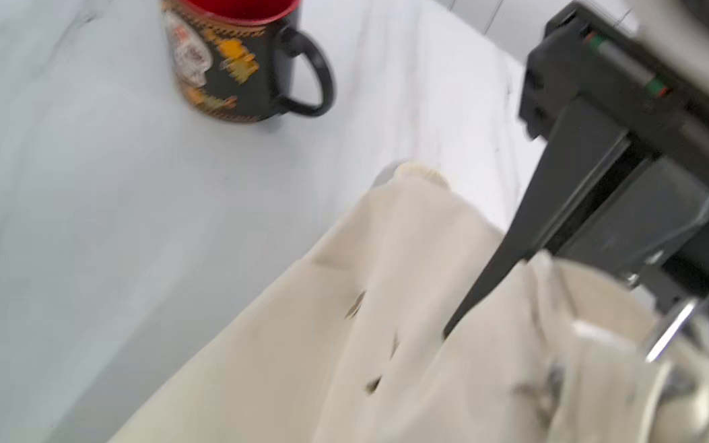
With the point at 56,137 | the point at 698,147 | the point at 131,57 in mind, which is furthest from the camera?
the point at 131,57

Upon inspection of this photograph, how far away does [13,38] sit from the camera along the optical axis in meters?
0.426

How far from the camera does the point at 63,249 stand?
14.21 inches

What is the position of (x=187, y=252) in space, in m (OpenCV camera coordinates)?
(-0.121, 0.023, 0.376)

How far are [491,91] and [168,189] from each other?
35.9 cm

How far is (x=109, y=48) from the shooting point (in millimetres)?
441

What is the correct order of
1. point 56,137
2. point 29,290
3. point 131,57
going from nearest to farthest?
point 29,290
point 56,137
point 131,57

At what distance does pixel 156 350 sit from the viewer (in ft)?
1.126

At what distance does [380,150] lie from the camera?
0.454 meters

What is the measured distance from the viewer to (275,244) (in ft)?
1.288

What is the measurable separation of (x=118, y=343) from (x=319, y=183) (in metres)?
0.187

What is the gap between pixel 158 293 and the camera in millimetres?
359

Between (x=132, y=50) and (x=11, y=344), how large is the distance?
242mm

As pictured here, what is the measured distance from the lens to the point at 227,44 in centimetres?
35.4

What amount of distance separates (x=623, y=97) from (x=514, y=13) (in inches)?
20.73

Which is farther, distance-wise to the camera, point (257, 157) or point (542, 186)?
point (257, 157)

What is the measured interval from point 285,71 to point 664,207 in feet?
1.107

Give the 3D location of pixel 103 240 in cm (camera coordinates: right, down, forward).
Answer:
(-17.4, 1.4, 36.8)

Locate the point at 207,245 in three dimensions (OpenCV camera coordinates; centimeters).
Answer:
(-10.9, 1.8, 38.2)

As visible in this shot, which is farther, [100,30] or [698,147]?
[100,30]

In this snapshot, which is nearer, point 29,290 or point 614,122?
point 614,122

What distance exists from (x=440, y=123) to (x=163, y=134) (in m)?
0.261

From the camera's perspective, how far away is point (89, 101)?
0.415m
